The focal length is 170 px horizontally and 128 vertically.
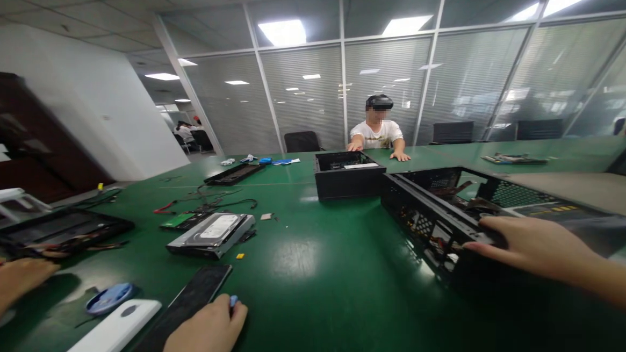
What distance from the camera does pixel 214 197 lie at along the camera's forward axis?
0.859 meters

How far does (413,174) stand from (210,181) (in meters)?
1.046

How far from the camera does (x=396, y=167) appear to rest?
161.0 cm

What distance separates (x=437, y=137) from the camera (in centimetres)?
216.9

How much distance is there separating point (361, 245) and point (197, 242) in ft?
1.401

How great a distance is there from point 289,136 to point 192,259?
2.304 m

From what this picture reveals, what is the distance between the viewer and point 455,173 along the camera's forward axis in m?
0.566

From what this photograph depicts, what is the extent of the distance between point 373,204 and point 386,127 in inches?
48.12

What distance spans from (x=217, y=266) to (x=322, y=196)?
41.5 cm

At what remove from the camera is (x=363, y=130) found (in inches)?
55.27

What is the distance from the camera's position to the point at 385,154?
1.565m

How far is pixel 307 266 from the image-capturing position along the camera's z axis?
400 millimetres

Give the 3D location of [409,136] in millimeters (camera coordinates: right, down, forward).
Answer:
(1552, -842, 2573)

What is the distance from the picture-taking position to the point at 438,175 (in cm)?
56.4

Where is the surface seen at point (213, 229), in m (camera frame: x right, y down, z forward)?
(-0.279, 0.201, 0.497)

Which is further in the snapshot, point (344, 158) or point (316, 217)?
point (344, 158)

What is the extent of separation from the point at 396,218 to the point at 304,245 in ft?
1.002

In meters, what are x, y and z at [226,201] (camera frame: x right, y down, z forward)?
(-0.391, 0.154, 0.798)

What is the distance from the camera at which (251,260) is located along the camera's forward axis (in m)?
0.443
